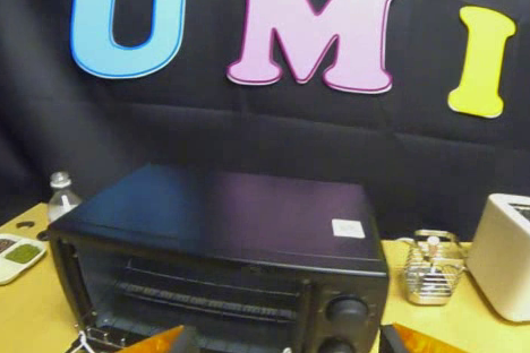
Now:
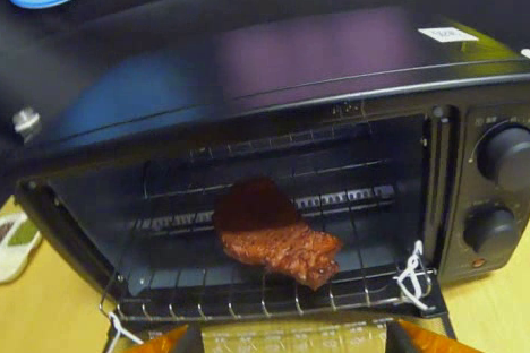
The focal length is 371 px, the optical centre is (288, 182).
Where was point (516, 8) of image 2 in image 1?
[480, 179]
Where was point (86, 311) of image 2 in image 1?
[59, 325]
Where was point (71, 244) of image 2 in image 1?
[73, 282]
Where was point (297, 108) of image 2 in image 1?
[226, 260]
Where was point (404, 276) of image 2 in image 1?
out of view
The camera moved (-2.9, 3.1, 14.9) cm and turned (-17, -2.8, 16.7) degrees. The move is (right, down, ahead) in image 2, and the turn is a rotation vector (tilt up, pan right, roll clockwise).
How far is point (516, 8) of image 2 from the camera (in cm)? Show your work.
Match in image 1: (480, 179)
Lens distortion: too large to triangulate
Estimated depth ≈ 60.0 cm
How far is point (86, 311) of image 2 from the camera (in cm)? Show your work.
Match in image 1: (59, 325)
Lens distortion: too large to triangulate
Estimated depth ≈ 31.2 cm
